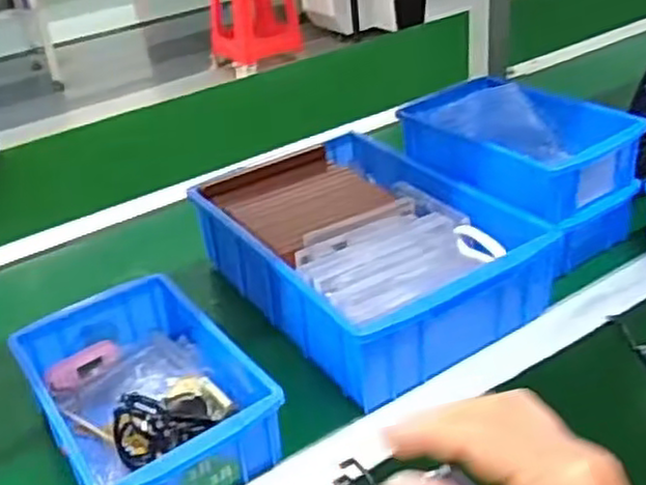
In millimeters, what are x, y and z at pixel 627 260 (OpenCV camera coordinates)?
(291, 16, 723)

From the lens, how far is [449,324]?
0.577 m

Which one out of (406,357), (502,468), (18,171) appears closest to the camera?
(502,468)

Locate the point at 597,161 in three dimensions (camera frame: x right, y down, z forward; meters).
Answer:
(0.238, -0.071, 0.651)

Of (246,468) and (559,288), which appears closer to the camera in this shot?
(246,468)

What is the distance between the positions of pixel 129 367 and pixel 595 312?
387 millimetres

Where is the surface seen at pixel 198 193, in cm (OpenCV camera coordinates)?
(-11.7, -4.7, 69.5)

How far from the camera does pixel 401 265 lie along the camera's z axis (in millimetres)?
601

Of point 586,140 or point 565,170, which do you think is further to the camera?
point 586,140

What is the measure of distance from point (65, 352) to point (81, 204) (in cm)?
43.4

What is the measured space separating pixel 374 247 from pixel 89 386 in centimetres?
25.4

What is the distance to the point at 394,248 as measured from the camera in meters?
0.617

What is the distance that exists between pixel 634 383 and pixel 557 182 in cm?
17.0

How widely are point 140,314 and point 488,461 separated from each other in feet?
1.341

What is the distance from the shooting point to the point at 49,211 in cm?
97.3

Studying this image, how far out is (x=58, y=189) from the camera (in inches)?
39.46

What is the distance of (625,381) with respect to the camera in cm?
58.5

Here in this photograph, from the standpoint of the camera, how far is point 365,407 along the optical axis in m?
0.557

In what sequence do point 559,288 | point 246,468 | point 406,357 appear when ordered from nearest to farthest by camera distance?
point 246,468 < point 406,357 < point 559,288

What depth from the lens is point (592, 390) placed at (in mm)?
602

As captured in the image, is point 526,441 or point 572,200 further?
point 572,200

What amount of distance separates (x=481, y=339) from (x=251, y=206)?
0.820ft

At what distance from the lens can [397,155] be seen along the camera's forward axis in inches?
29.90
